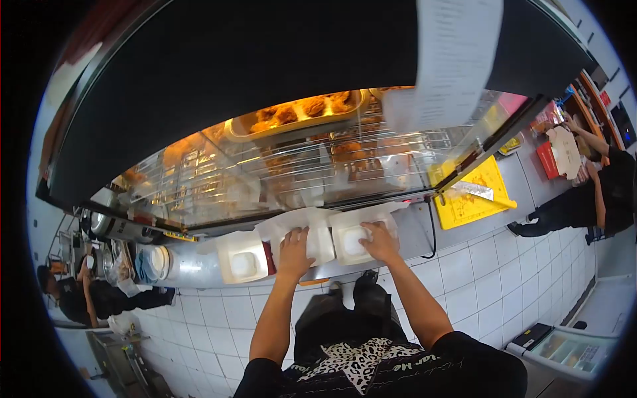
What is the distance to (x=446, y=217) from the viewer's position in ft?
2.064

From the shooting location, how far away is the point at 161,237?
2.228ft

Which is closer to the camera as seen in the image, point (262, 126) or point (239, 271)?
point (262, 126)

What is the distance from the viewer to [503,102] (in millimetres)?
228

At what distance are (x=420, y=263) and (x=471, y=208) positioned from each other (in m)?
0.909

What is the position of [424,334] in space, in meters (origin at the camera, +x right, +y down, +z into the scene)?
(0.190, 0.312, 0.356)

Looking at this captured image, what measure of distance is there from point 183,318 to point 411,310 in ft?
7.696

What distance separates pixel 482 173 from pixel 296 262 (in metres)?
0.741

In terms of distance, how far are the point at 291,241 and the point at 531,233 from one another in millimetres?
2174

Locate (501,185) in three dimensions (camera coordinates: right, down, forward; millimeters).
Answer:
(655, -49, 638)

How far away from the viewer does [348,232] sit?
630mm

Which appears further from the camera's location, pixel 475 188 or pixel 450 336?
pixel 475 188

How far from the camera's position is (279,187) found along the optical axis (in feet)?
1.887

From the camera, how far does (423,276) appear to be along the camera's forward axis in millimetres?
1368

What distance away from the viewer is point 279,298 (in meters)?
0.406

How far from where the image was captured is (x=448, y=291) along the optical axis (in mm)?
1309

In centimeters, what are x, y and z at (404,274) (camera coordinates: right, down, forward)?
(14.9, 18.1, 44.1)

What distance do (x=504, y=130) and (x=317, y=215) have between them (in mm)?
524

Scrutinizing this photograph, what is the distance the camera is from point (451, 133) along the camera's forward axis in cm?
41.0

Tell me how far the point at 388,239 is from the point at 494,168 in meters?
0.572
